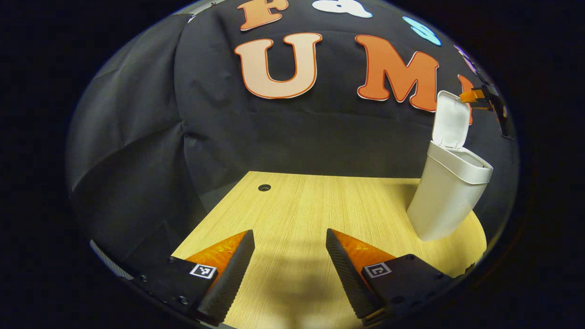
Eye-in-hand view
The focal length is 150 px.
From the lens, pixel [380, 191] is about 464 mm away.
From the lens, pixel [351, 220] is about 366 mm away.
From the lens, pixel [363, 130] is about 449 mm away.
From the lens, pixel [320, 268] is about 228 mm away.
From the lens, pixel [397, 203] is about 402 mm away.
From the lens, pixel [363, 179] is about 550 mm away.
